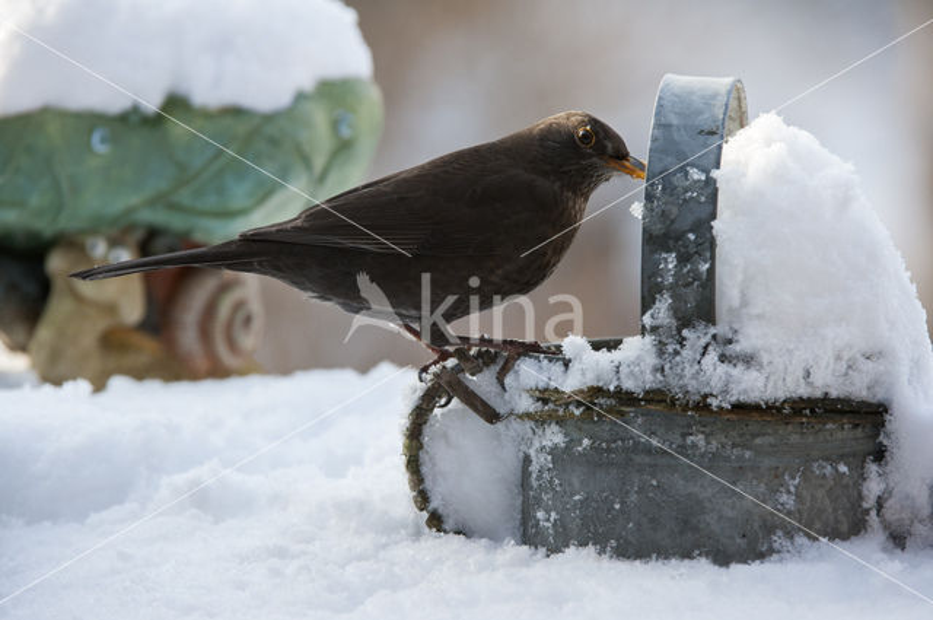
distance from the brown blackbird at (432, 231) to the surface at (873, 508)?
A. 20.8 centimeters B. 14.8 centimeters C. 29.3 centimeters D. 10.5 centimeters
=> A
How far back from the lens is the brown blackbird?
A. 99.6 centimeters B. 59.0 centimeters
=> B
is the surface at (873, 508) closer than 40 centimeters to the camera
A. Yes B. No
=> B
Estimate the camera's range to the surface at (767, 225).
A. 50.8 centimeters B. 33.0 centimeters
=> A
Range to the surface at (669, 514)?
A. 51.0 centimeters B. 76.6 centimeters C. 22.7 centimeters D. 34.0 centimeters
=> A
